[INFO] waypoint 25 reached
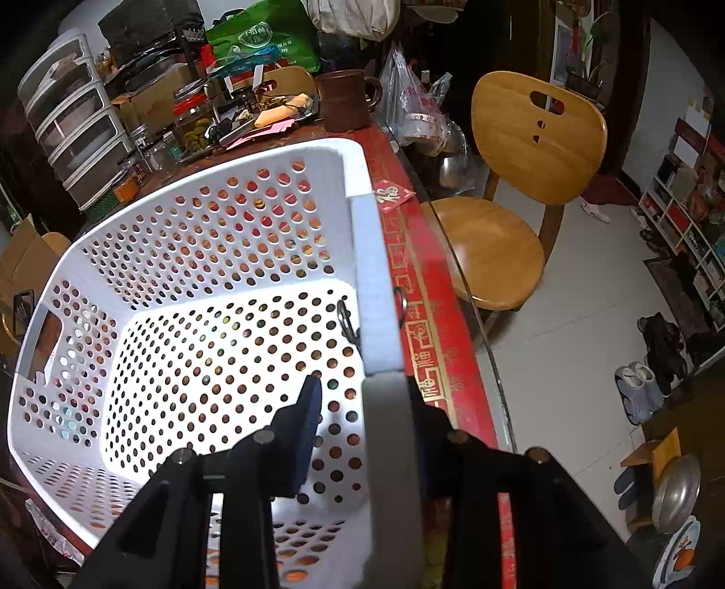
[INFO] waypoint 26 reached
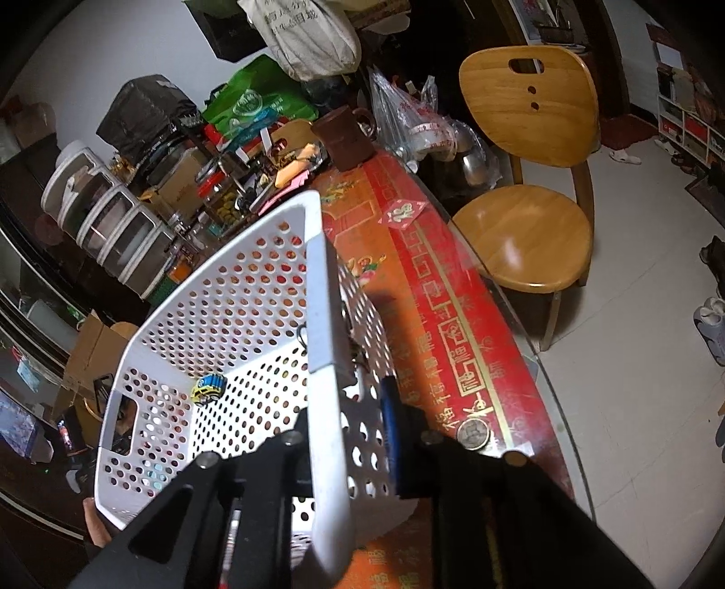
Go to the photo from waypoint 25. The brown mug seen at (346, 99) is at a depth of 44 cm.
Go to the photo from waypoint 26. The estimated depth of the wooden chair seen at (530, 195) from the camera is 70 cm.
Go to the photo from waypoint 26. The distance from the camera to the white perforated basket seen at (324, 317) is 11 cm.
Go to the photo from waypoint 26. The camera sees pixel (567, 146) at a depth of 48 cm.
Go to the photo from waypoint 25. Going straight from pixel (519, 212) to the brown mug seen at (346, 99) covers 122 cm.
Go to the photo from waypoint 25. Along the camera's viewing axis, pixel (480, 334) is 21 cm out.
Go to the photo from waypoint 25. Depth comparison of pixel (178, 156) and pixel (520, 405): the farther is pixel (520, 405).
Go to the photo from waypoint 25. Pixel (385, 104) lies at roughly 67 cm from the camera.
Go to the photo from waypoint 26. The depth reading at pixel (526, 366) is 17 cm.
